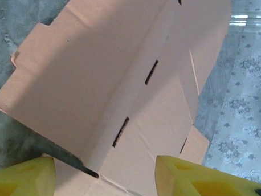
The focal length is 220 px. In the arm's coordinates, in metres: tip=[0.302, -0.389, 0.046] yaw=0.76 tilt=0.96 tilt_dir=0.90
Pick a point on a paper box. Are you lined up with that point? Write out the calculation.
Paper box: pixel (103, 78)
Going straight down, the gripper lands at: (66, 150)
Error right in the picture ≈ 0.028 m
Error up in the picture ≈ 0.028 m
Picture right, in the arm's axes = (cos(yaw), sin(yaw)) = (cos(0.76), sin(0.76)) = (0.725, 0.689)
Picture up, in the arm's axes = (-sin(yaw), cos(yaw)) = (-0.689, 0.725)
Move = error right × picture right + error up × picture up = 0.028 × (0.725, 0.689) + 0.028 × (-0.689, 0.725) = (0.001, 0.040) m
New position = tip + move = (0.302, -0.389) + (0.001, 0.040) = (0.303, -0.349) m
Length of the move = √(0.001² + 0.040²) = 0.040 m
Lined up (within 0.02 m)? 0.040 ≥ 0.02, so no
